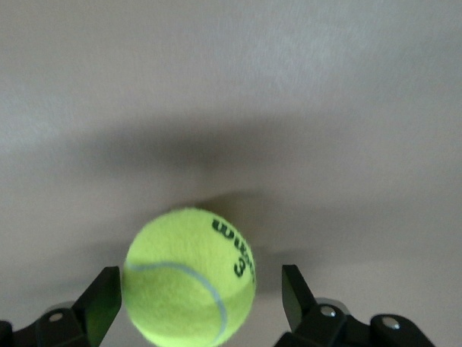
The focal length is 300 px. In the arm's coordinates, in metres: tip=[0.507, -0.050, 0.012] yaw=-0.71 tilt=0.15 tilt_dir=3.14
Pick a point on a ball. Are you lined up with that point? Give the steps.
Ball: at (190, 277)
Spot straight below the gripper: (201, 272)
Offset right in the image ~ 0.002 m
Offset up in the image ~ 0.022 m
Image right, in the arm's axes = (cos(yaw), sin(yaw)) = (cos(-0.71), sin(-0.71)) = (0.758, -0.652)
Image up, in the arm's axes = (-sin(yaw), cos(yaw)) = (0.652, 0.758)
Move = offset right * image right + offset up * image up = 0.002 * (0.758, -0.652) + 0.022 * (0.652, 0.758) = (0.016, 0.015) m
Target = tip + move = (0.507, -0.050) + (0.016, 0.015) = (0.523, -0.035) m
Length of the move = sqrt(0.016**2 + 0.015**2) = 0.022 m
Lined up (within 0.02 m)? 0.022 >= 0.02, so no
